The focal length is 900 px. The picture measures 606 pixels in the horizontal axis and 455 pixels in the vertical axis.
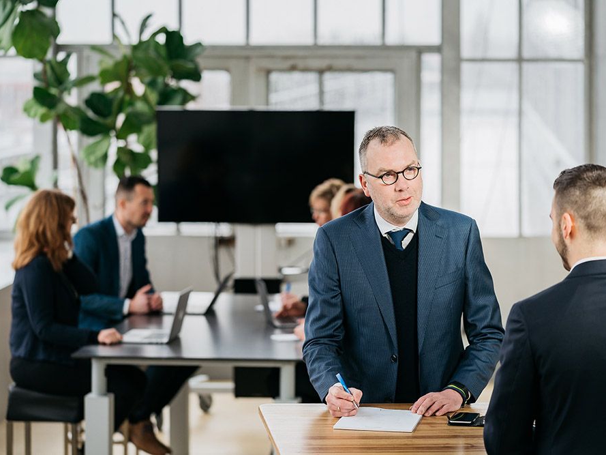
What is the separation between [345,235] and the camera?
2604 mm

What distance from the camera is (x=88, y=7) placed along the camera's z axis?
6979 mm

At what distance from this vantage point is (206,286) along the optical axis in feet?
23.0

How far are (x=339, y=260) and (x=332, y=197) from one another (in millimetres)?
2589

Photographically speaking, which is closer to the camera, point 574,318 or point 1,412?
point 574,318

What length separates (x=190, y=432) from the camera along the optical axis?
5.73 m

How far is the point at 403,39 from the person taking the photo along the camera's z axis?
6.98 m

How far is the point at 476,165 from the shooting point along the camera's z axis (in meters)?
7.02

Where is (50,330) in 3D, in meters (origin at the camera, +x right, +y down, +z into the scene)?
(-1.19, 0.49, 4.24)

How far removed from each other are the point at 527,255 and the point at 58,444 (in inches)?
148

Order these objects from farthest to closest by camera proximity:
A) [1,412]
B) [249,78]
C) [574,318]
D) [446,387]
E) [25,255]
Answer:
1. [249,78]
2. [1,412]
3. [25,255]
4. [446,387]
5. [574,318]

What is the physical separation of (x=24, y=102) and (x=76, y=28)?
86cm

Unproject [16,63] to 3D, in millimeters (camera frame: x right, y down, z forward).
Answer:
(-2222, -1270, 6977)

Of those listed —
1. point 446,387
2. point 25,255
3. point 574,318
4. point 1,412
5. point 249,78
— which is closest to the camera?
point 574,318

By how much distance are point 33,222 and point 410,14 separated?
3776mm

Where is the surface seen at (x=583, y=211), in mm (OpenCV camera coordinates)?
(582, -33, 1872)

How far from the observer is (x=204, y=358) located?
381 centimetres

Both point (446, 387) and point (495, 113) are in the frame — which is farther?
point (495, 113)

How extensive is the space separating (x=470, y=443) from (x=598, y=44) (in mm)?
5313

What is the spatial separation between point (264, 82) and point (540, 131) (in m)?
2.17

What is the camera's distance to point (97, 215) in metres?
6.97

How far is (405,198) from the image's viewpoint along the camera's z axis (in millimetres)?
2460

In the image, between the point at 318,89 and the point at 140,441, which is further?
the point at 318,89
